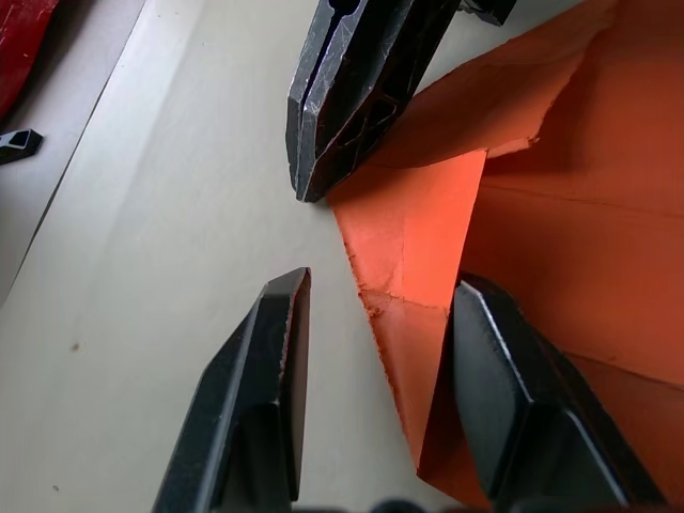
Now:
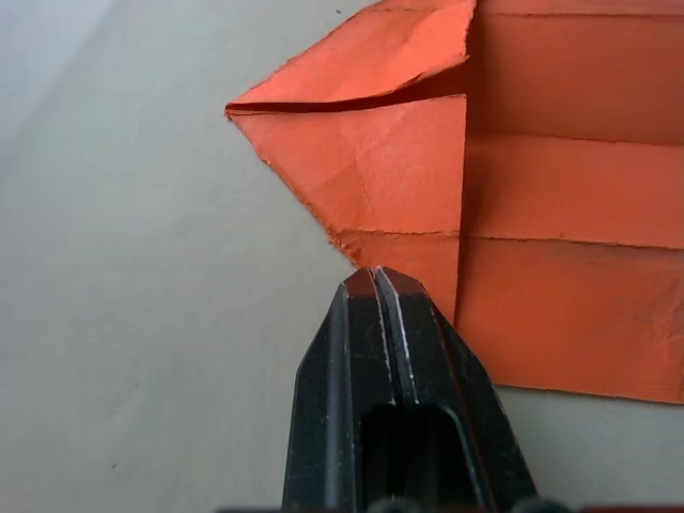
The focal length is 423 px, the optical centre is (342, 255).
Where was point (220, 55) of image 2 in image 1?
[222, 152]
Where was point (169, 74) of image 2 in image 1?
[188, 182]
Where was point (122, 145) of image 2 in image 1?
[162, 252]
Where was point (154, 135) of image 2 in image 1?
[183, 236]
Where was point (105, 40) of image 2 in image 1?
[143, 172]
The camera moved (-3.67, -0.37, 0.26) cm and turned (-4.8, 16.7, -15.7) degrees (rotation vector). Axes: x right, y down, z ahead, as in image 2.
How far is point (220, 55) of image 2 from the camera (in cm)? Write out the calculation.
Match in image 1: (222, 152)
Lens distortion: small
Without the rotation = (222, 152) rotated by (4.8, -16.7, 15.7) degrees = (113, 45)
Disparity in x = 113 - 220 = -107 px
Pixels from centre = 113 - 342 = -229 px
Depth = (focal length · move right - pixels from centre · move ahead) / disparity = (423 · (-3.67) - (-229) · 0.26) / (-107) = (-1552.41 - (-59.54)) / (-107) = -1492.87 / (-107) = 14.0 cm
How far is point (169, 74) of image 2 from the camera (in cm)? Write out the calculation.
Match in image 1: (188, 182)
Lens distortion: small
Without the rotation = (188, 182) rotated by (4.8, -16.7, 15.7) degrees = (60, 64)
Disparity in x = 60 - 169 = -109 px
Pixels from centre = 60 - 342 = -282 px
Depth = (focal length · move right - pixels from centre · move ahead) / disparity = (423 · (-3.67) - (-282) · 0.26) / (-109) = (-1552.41 - (-73.32)) / (-109) = -1479.09 / (-109) = 13.6 cm
